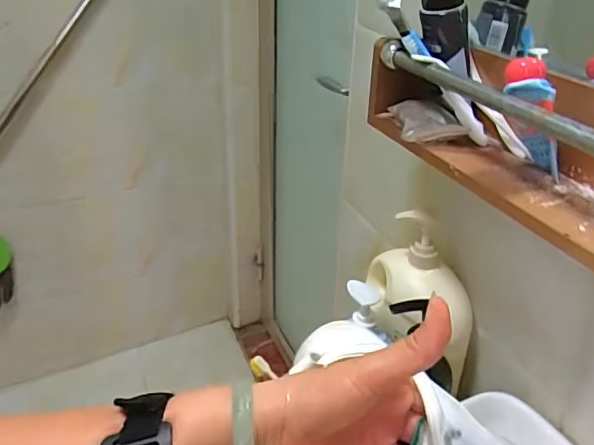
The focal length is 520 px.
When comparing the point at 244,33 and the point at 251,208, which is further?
the point at 251,208

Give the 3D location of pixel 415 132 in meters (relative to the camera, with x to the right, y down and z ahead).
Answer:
(0.119, -0.091, 0.503)

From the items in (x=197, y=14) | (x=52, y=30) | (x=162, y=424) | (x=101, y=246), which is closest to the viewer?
(x=162, y=424)

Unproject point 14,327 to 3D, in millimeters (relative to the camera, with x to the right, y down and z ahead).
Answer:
(-756, 276, 1557)

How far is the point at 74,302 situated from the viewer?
1.63 metres

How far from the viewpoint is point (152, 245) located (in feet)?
5.46

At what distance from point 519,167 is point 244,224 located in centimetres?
127.6

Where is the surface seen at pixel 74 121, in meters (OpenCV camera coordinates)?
(-0.575, -0.270, 1.430)

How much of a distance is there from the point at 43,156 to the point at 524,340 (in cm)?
126.9

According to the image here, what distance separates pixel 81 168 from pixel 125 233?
24.3cm

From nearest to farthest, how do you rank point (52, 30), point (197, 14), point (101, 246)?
point (52, 30) → point (197, 14) → point (101, 246)

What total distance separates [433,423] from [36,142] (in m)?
1.34

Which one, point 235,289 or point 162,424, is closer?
point 162,424

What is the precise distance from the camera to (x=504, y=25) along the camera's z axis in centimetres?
50.5

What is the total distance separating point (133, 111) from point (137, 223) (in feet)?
1.10

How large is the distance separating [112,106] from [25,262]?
0.48 metres

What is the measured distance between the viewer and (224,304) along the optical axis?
1.73m

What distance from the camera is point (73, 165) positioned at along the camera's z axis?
1.47 metres

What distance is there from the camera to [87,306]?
5.423ft

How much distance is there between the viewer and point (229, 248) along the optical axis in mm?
1704

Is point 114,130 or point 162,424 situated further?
point 114,130

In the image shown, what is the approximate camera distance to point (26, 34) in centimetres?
125.7

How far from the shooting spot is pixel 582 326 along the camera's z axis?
0.55m
